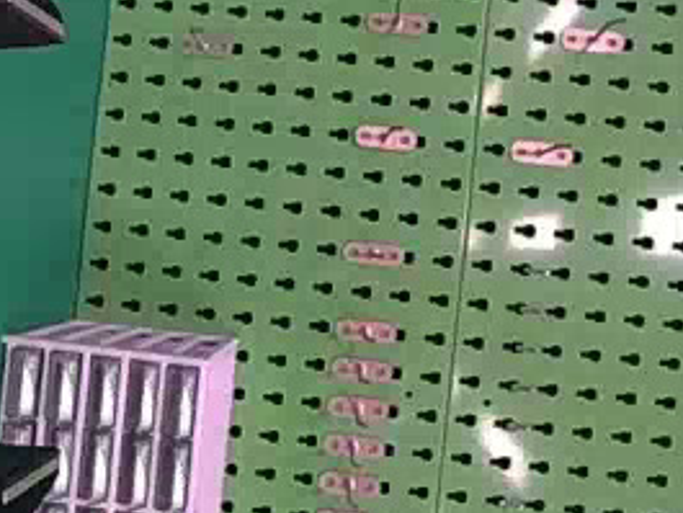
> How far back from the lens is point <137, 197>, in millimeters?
I'd say 719 millimeters.
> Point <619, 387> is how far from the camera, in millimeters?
Approximately 713 millimeters.
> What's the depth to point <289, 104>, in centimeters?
Close to 71.3 centimeters.
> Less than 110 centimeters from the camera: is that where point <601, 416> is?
Yep
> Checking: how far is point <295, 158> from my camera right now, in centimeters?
About 71.4 centimeters from the camera.
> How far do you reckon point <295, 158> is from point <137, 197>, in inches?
I get 8.4 inches.
